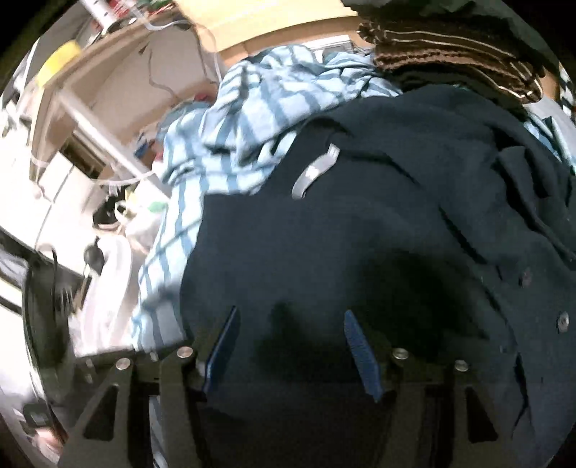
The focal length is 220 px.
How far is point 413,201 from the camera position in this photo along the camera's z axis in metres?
0.159

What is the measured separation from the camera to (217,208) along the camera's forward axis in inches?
8.57

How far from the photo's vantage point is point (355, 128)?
18.3cm

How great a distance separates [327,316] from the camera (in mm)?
141

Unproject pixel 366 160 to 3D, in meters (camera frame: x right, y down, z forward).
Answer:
(0.073, -0.080, 0.187)

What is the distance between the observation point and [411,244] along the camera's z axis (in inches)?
5.64

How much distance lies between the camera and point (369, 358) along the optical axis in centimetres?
7.5

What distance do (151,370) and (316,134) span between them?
0.229m

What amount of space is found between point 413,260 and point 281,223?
4.34 inches

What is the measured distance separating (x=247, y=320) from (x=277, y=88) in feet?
0.903

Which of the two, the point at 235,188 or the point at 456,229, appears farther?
the point at 235,188

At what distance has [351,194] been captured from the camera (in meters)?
0.181

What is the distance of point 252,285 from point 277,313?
0.031 m

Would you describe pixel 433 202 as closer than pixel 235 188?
Yes

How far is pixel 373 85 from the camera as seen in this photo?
0.232 metres

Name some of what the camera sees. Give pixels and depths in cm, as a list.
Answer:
- dark navy garment [360,233]: 16.0 cm

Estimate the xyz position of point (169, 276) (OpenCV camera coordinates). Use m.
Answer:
(-0.142, 0.036, 0.234)

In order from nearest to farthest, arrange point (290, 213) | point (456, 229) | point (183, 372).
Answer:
point (183, 372) → point (456, 229) → point (290, 213)
